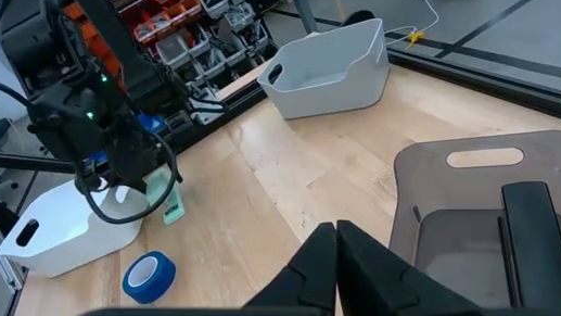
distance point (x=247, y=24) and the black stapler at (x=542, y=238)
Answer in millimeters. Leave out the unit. 2215
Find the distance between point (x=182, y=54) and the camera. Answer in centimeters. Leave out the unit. 218.5
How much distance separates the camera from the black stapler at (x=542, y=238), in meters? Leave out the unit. 0.217
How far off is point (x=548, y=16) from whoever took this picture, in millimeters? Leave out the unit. 1962
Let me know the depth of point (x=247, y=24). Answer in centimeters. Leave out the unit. 221.9
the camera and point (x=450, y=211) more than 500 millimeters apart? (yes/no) no
